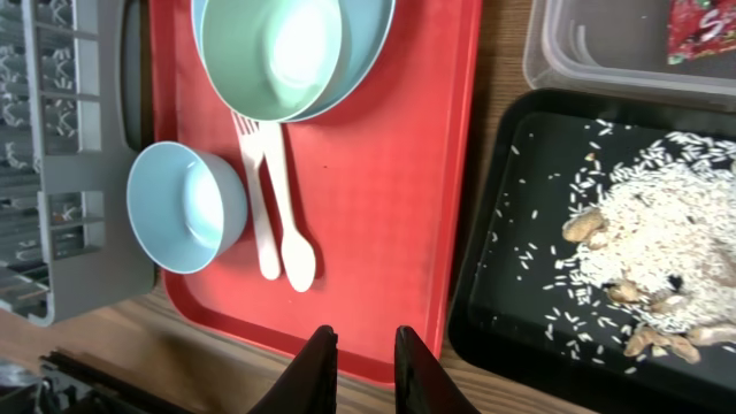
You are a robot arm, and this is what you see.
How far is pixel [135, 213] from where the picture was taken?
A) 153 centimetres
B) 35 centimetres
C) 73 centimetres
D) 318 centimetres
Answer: B
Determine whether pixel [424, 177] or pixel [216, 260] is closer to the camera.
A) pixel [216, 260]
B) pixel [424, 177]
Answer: B
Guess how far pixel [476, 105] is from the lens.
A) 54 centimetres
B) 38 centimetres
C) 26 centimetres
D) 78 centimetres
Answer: C
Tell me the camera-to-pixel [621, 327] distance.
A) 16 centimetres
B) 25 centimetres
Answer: B
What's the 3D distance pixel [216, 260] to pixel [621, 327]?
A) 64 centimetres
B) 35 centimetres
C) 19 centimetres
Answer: B
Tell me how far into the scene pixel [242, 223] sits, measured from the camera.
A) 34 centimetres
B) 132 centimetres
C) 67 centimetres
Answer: A
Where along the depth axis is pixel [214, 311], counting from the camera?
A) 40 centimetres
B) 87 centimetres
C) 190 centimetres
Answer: A
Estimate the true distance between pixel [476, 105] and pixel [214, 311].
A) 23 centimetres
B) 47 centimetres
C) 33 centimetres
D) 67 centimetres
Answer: C
